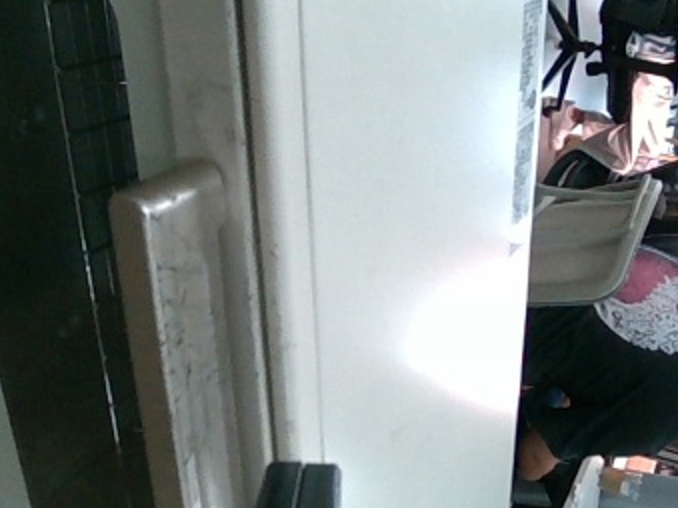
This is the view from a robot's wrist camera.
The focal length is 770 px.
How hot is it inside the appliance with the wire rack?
I can't tell its temperature from a photo.

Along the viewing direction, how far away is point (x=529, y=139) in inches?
13.0 inches

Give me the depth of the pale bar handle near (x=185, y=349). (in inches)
7.2 inches

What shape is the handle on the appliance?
It is a long, straight bar with a rounded corner at its end.

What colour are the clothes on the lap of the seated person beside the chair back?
Black

